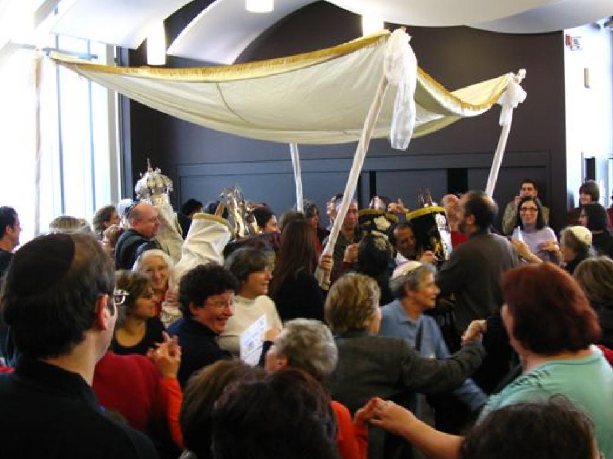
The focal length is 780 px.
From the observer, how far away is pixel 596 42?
1088cm

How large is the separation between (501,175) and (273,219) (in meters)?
4.31

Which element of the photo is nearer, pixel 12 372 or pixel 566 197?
pixel 12 372

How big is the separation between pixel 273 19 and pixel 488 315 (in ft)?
25.6

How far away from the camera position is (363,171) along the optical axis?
34.2 feet

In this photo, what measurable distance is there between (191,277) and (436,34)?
309 inches

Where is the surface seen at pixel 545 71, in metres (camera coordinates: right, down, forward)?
(2.86, -1.89, 9.25)

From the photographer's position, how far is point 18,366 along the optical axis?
1.33 m

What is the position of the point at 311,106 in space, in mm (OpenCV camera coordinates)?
(32, -788, 4980)

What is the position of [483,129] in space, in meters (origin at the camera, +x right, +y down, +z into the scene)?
(2.18, -1.23, 9.53)

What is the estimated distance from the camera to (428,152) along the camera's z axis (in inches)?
390

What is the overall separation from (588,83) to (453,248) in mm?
6123

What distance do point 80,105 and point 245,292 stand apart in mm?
8271

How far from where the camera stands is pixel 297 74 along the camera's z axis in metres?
4.39

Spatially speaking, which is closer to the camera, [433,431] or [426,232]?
[433,431]

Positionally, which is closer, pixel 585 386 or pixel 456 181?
pixel 585 386

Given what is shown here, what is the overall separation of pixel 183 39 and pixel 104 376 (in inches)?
330

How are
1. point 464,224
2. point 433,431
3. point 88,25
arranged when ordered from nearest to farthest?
point 433,431 → point 464,224 → point 88,25

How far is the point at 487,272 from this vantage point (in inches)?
147

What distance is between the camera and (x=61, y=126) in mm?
10443

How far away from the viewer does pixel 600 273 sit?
298cm

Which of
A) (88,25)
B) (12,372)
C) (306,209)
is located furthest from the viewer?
(88,25)

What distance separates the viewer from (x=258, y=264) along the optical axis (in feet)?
10.4
